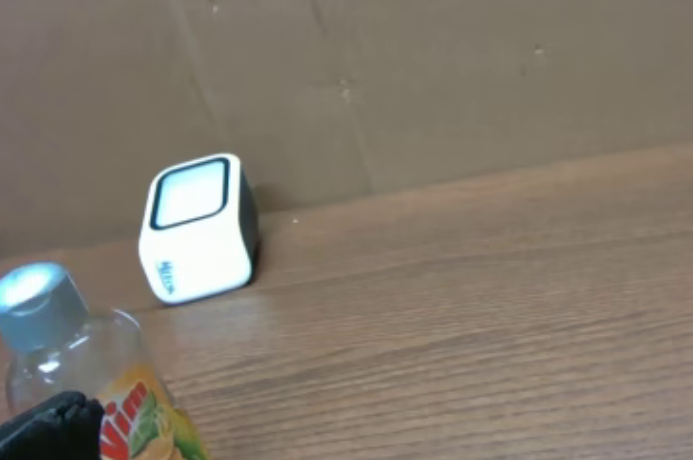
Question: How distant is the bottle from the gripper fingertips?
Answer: 21.8 cm

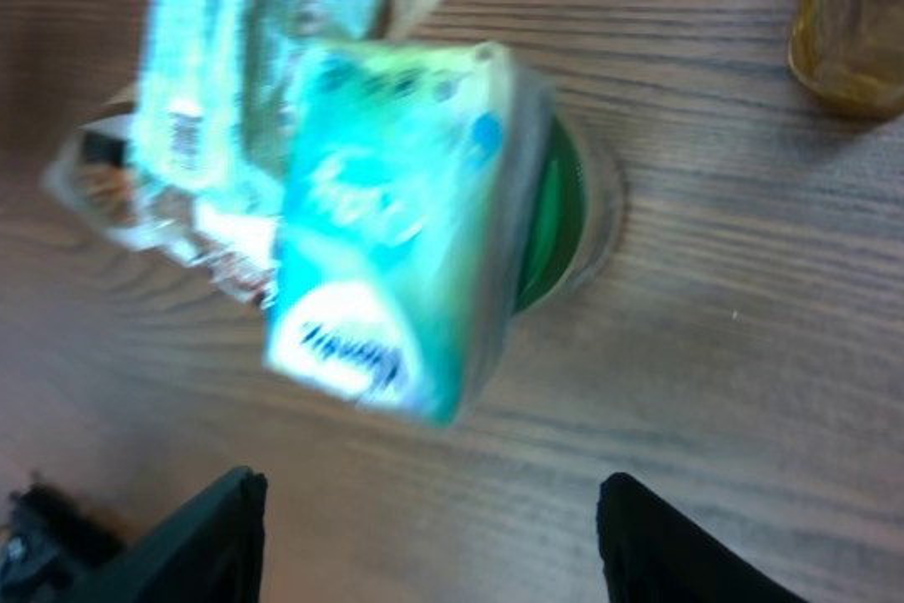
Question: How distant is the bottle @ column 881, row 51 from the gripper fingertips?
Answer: 13.7 cm

